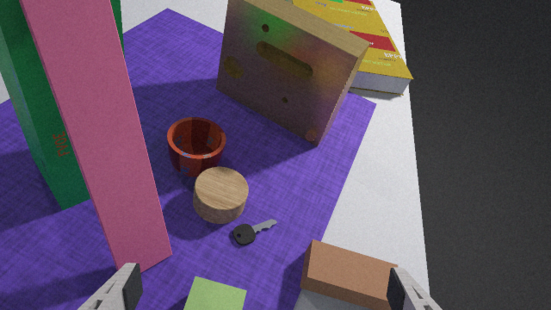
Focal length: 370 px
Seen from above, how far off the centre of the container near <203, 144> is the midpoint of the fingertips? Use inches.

7.3 in

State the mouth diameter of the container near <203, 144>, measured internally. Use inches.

1.8 in

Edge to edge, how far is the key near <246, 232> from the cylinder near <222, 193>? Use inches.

0.3 in

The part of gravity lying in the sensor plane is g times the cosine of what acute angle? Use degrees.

46°

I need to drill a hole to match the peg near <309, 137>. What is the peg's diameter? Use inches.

0.4 in

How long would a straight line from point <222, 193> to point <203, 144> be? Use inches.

3.1 in

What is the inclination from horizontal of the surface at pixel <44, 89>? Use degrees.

90°

